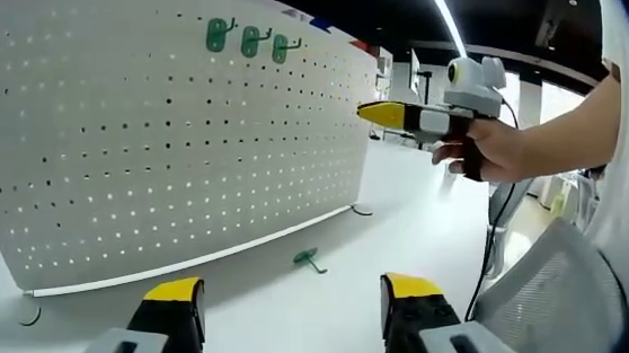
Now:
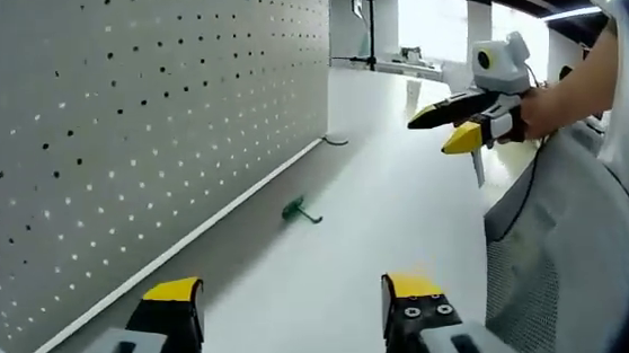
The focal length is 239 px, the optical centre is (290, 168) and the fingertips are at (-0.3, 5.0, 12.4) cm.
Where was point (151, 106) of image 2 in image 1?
[196, 148]
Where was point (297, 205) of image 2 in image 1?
[308, 255]
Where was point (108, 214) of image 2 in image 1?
[137, 219]
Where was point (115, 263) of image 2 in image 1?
[130, 256]
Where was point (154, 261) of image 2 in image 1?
[164, 267]
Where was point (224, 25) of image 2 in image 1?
[280, 95]
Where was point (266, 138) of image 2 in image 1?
[288, 198]
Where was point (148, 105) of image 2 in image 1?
[192, 147]
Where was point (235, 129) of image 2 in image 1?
[261, 183]
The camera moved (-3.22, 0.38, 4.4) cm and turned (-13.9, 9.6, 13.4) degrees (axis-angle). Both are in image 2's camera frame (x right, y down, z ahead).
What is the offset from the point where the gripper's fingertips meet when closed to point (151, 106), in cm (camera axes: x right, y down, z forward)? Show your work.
In image 1: (196, 148)
Lens distortion: too large to triangulate
Depth by eye ≈ 19.6 cm
Right of the camera ≈ -13.3 cm
Down from the camera ≈ -6.0 cm
Offset = (right, down, depth) − fingertips = (-13.3, -6.0, 19.6) − (-0.3, 5.0, 12.4) = (-13.0, -11.0, 7.2) cm
Between the fingers? no
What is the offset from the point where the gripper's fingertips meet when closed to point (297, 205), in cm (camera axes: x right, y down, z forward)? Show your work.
In image 1: (308, 255)
Lens distortion: too large to triangulate
Depth by eye ≈ 32.2 cm
Right of the camera = (x − centre x) × depth / focal length = (297 − 290) × 32.2 / 239 = 0.9 cm
Down from the camera = (y − centre y) × depth / focal length = (205 − 168) × 32.2 / 239 = 5.0 cm
Offset = (right, down, depth) − fingertips = (0.9, 5.0, 32.2) − (-0.3, 5.0, 12.4) = (1.2, 0.0, 19.8) cm
Between the fingers? no
